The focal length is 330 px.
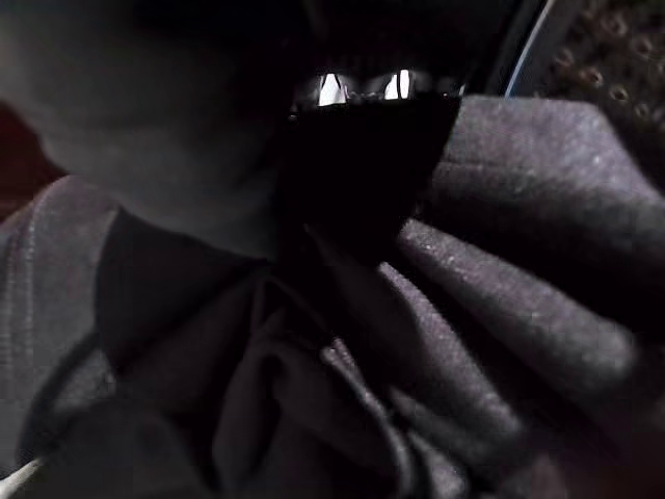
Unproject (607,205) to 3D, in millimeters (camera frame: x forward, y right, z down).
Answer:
(63, 56, -12)

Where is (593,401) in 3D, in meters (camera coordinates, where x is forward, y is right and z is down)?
(0.064, 0.054, 0.027)

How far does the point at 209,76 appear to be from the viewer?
53mm

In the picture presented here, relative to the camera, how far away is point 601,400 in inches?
2.49

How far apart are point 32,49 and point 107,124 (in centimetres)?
1.3

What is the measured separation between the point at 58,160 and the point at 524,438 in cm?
10.6

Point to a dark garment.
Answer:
[436,344]

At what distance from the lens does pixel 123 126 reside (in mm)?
55

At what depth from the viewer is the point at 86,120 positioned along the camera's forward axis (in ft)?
0.177

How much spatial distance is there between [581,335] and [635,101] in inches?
14.32

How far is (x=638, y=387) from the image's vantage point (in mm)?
60

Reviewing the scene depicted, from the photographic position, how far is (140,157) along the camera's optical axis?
61mm

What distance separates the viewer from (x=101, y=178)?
0.211 ft

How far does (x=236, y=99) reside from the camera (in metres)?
0.058
